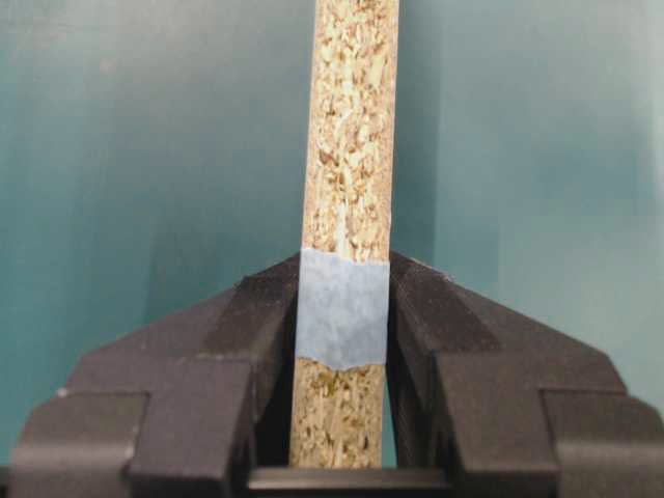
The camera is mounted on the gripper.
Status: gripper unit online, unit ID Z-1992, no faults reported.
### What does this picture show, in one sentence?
It shows a strip of speckled chipboard with a pale patch on it, between two dark gripper fingers over a teal surface.

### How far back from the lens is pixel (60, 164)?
Roughly 13.3 centimeters

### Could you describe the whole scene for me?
A narrow strip of speckled, tan chipboard runs up the middle of the view, with a pale patch across part of it. Dark gripper fingers sit on either side of the strip near the bottom. Behind everything is a smooth teal surface.

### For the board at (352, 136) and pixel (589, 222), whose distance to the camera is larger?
Pixel (589, 222)

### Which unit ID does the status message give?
Unit ID Z-1992

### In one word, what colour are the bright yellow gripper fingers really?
Black

